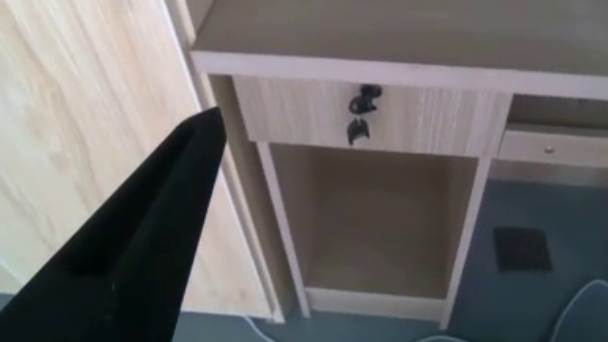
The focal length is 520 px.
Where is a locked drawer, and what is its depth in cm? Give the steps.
Position in the image: (301, 111)
Endpoints: (241, 108), (503, 125)
Apparent size = √((503 − 241)² + (125 − 108)²) = 263 px
Physical size ≈ 28.9 cm
Depth = focal length × physical size ÷ apparent size = 520 × 28.9 ÷ 263 = 57.1 cm
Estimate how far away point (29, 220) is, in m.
0.770
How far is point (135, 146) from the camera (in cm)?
61.9
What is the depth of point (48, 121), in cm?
59.4
